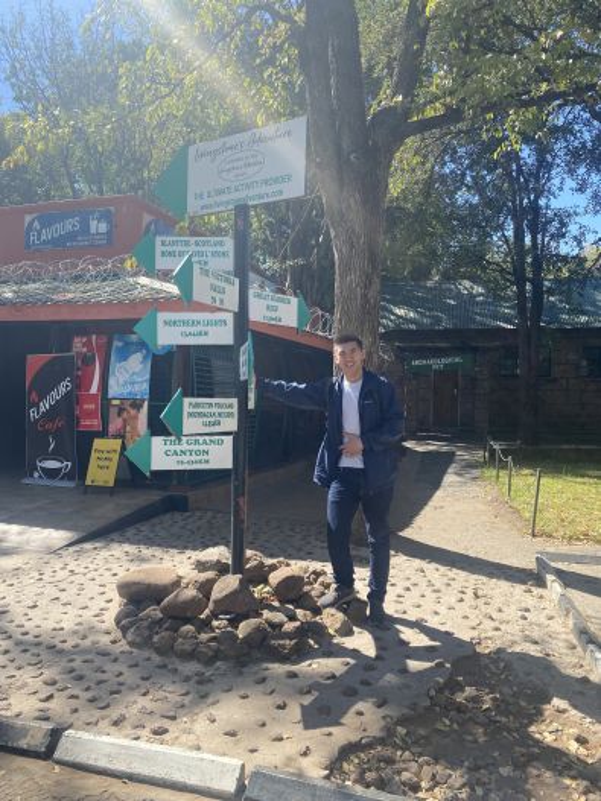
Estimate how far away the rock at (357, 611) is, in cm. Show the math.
Opposite edges: (356, 597), (356, 625)
Physical size ≈ 19.3 cm
Size in pixels = 625 − 597 = 28 px
Focal length ≈ 670 px
Distance from the camera = focal length × physical size ÷ size in pixels = 670 × 19.3 ÷ 28 = 461.8 cm
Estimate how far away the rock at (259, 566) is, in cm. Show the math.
Opposite edges: (256, 551), (256, 584)
Physical size ≈ 24.4 cm
Size in pixels = 584 − 551 = 33 px
Distance from the camera = focal length × physical size ÷ size in pixels = 670 × 24.4 ÷ 33 = 495.4 cm
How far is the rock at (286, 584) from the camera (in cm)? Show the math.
Opposite edges: (268, 583), (304, 583)
Physical size ≈ 24.9 cm
Size in pixels = 304 − 268 = 36 px
Distance from the camera = focal length × physical size ÷ size in pixels = 670 × 24.9 ÷ 36 = 463.4 cm
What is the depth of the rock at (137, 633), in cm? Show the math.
Opposite edges: (124, 635), (152, 635)
Physical size ≈ 17.5 cm
Size in pixels = 152 − 124 = 28 px
Distance from the camera = focal length × physical size ÷ size in pixels = 670 × 17.5 ÷ 28 = 418.8 cm
